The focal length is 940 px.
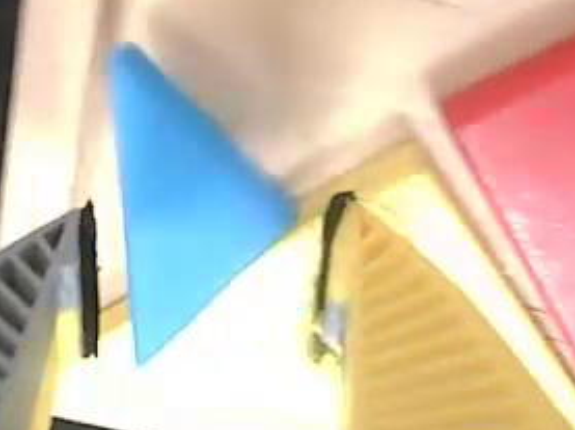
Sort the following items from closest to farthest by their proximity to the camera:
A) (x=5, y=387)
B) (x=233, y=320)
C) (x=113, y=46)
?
(x=5, y=387)
(x=113, y=46)
(x=233, y=320)

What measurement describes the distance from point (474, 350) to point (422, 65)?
0.043 meters

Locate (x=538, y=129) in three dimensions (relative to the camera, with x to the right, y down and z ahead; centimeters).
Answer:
(3.3, -1.2, 13.1)

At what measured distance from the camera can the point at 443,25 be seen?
128 mm

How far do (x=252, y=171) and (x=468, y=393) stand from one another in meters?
0.046

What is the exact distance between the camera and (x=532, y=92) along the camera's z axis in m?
0.128

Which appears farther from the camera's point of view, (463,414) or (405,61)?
(405,61)

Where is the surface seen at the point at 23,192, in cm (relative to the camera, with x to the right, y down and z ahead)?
(-3.8, -0.3, 13.5)

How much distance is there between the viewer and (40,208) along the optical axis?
0.137 m

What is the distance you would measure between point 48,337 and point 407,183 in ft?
0.180

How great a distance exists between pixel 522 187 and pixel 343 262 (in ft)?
0.098

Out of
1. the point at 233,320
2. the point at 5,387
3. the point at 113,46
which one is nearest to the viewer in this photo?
the point at 5,387

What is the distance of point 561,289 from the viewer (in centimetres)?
14.6

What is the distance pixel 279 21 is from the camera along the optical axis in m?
0.127

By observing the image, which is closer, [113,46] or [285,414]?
[113,46]

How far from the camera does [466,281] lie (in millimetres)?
145

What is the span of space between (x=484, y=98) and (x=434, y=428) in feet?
0.168

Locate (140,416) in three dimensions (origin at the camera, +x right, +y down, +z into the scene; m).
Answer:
(-0.024, 0.032, 0.156)

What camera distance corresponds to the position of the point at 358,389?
0.100m

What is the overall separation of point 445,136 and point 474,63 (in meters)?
0.011

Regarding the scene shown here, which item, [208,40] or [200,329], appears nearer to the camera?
[208,40]

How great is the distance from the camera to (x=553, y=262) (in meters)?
0.143

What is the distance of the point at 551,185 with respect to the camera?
13.6 centimetres
